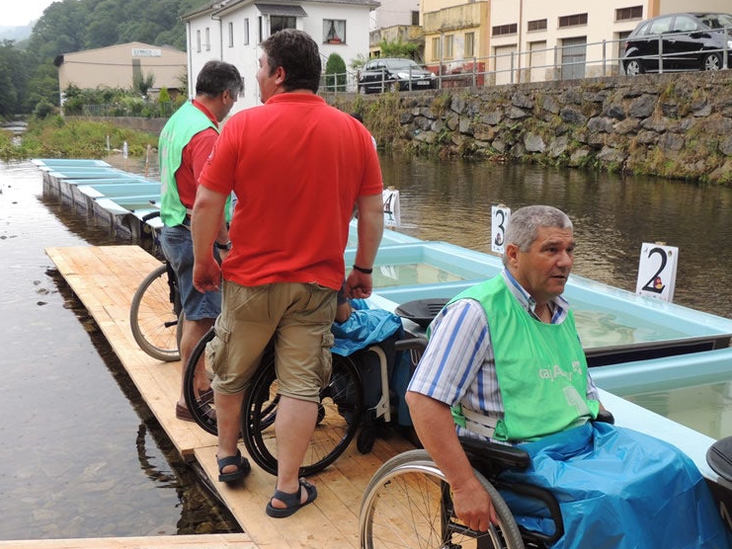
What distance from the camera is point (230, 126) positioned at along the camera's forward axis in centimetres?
313

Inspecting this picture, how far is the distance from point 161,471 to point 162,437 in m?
0.46

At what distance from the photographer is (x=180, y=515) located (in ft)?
12.9

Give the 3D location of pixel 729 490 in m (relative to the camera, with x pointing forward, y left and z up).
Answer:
(2.52, -1.04, -0.62)

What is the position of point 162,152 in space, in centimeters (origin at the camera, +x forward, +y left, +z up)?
(421, 93, 56)

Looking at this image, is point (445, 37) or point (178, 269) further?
point (445, 37)

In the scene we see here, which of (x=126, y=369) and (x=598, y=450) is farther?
(x=126, y=369)

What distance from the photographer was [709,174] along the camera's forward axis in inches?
659

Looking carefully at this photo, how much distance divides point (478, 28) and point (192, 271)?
33.8 meters

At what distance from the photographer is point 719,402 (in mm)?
3932

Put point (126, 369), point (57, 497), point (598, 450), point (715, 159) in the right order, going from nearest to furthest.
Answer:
point (598, 450) < point (57, 497) < point (126, 369) < point (715, 159)

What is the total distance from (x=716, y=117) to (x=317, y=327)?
15419mm

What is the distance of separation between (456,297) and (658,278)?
3.17 metres

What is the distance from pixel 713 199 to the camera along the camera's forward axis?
14406mm

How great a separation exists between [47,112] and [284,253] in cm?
6931

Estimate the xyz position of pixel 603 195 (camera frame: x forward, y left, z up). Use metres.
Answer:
(15.46, -4.09, 1.37)

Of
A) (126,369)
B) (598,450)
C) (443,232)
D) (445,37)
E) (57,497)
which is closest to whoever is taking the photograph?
(598,450)

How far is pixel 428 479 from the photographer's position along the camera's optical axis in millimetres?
3411

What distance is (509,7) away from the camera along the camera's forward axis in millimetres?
33641

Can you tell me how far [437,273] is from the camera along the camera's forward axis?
6.72 meters

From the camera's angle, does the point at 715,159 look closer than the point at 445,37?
Yes

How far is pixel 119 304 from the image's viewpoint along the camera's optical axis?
275 inches

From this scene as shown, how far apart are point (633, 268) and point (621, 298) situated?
433 centimetres
